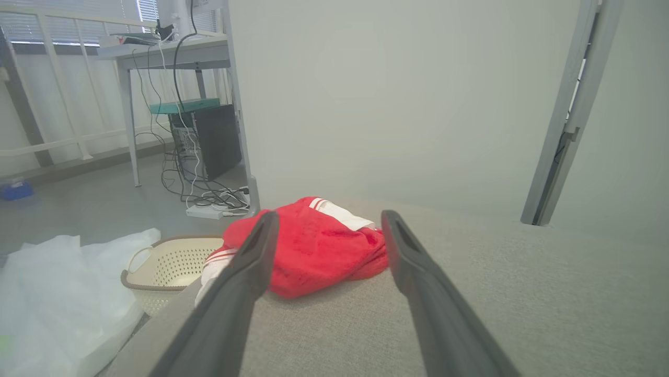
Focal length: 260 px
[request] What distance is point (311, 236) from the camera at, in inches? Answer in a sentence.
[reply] The camera sees point (311, 236) at a depth of 12.7 in.
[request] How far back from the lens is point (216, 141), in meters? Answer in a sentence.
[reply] The z-distance from the camera to point (216, 141) is 1.711 m.
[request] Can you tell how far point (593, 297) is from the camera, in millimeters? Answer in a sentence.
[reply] The camera is separated from point (593, 297) by 272 mm.
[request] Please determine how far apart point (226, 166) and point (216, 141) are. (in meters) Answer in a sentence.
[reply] The vector from point (226, 166) to point (216, 141) has a length of 0.204 m.
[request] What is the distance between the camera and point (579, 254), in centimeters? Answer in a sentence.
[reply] Measured from the camera, point (579, 254) is 35.0 cm away.
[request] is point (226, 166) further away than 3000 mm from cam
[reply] No.
